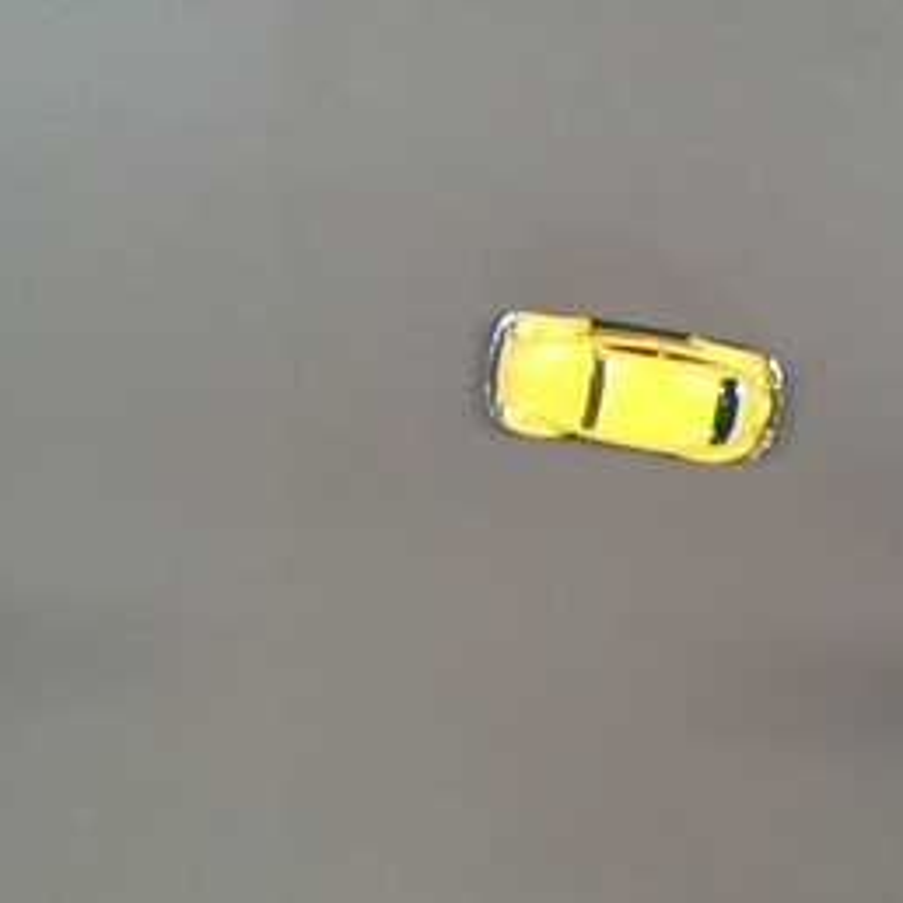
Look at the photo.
breadth of the yellow beetle car at <568, 376> - 45mm
the yellow beetle car at <568, 376> actual length - 113mm
